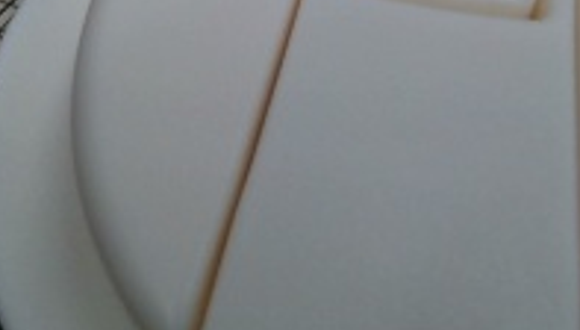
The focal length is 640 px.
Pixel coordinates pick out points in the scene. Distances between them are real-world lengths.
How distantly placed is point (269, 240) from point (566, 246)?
2.4 cm

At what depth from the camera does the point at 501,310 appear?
0.160ft

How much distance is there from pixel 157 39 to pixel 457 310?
0.117ft

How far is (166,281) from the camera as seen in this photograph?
0.052 m

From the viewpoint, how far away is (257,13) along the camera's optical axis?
60mm

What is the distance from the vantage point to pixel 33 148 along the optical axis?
0.065 meters

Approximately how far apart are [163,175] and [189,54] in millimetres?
12

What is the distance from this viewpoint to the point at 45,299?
0.060 meters

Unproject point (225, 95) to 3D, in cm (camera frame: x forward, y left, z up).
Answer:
(5.7, 0.6, 0.6)

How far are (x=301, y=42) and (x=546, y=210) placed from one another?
0.026 metres

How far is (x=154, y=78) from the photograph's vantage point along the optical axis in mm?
58

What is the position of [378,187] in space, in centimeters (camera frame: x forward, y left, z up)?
(5.2, -0.7, -0.2)

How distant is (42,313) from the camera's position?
2.34 inches

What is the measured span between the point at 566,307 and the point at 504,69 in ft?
0.068

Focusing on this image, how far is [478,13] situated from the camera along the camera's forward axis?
0.059 m

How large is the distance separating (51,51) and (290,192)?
35 millimetres

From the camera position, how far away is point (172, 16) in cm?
6.1

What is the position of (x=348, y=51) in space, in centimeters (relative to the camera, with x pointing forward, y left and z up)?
(5.7, -0.5, 1.0)
